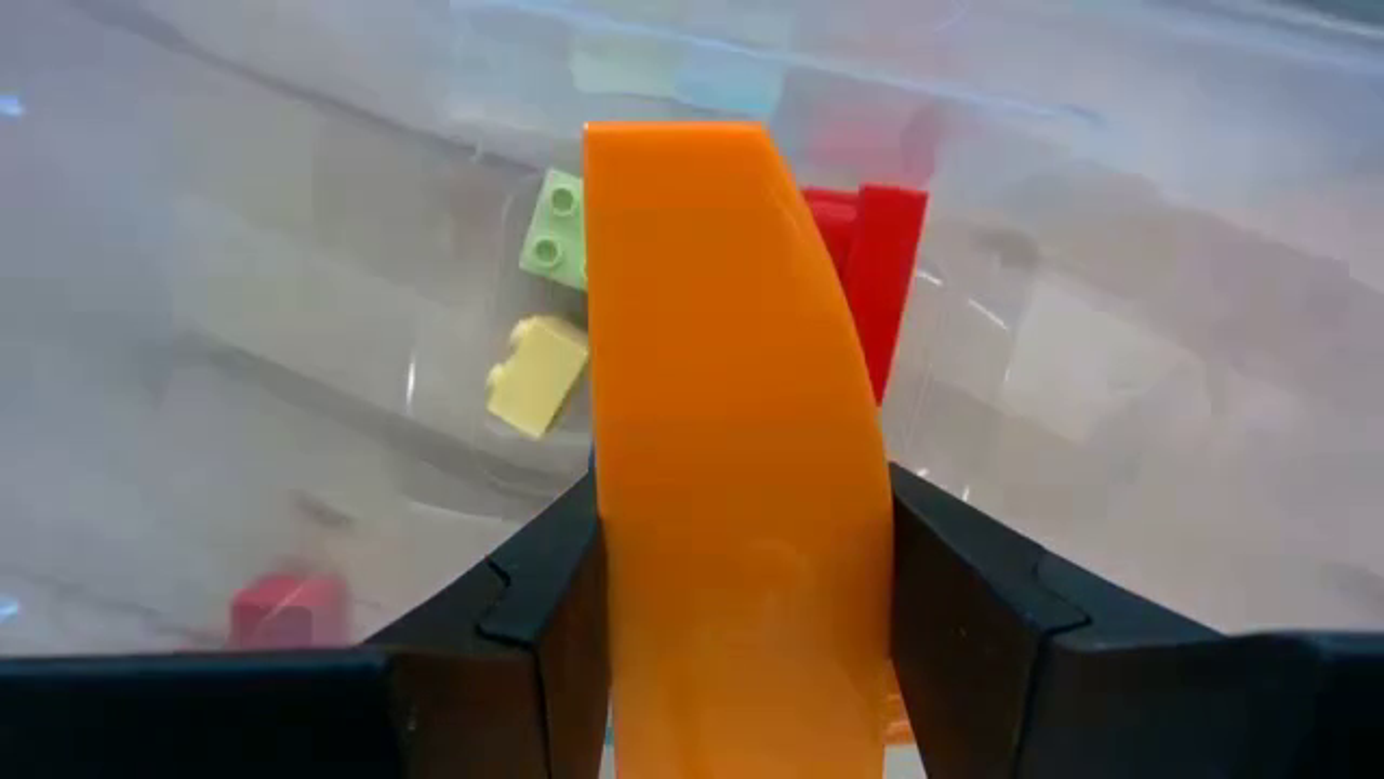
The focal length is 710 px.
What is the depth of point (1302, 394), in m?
0.241
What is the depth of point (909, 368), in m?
0.245
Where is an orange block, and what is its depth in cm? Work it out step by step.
Pixel: (734, 412)
Edge pixels: (597, 456), (880, 444)
Size in pixels = sqrt((880 - 597)^2 + (456 - 444)^2) = 283 px
Real size ≈ 3.5 cm
Distance = focal length * real size / size in pixels = 710 * 3.5 / 283 = 8.8 cm
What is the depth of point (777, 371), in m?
0.086
